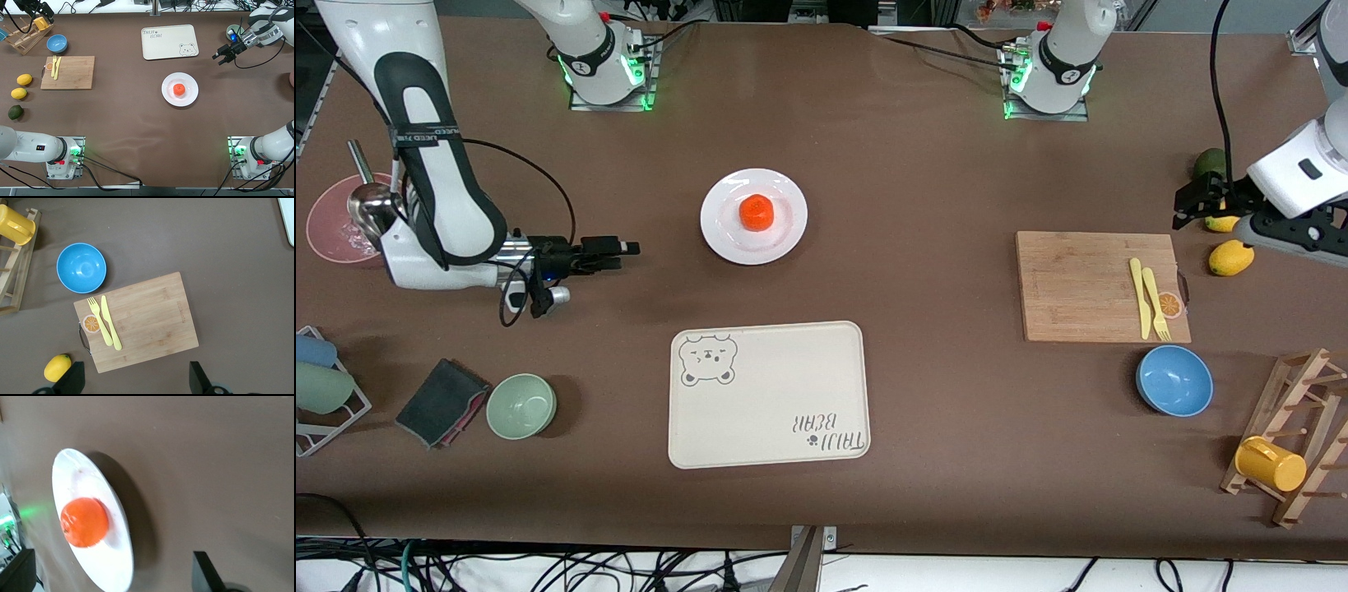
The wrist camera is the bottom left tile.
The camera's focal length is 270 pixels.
| gripper opening for the orange at (84, 522) | 69 mm. |
| the plate at (111, 565) depth | 403 mm. |
